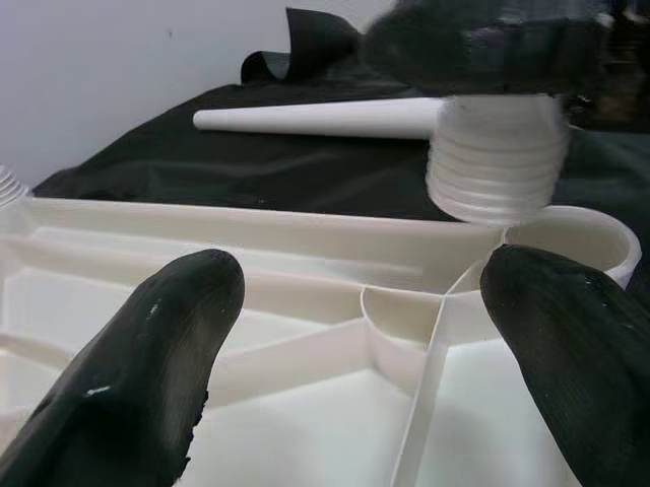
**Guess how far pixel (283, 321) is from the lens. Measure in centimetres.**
About 19.7 cm from the camera.

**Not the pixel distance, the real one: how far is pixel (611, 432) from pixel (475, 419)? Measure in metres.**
Somewhere around 0.089 m.

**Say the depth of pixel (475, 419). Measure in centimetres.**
Somewhere near 14.3 cm.

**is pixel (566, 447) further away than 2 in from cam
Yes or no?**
Yes.

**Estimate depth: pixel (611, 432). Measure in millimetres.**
61 mm, roughly.

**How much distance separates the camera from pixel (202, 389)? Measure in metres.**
I'd say 0.081 m.

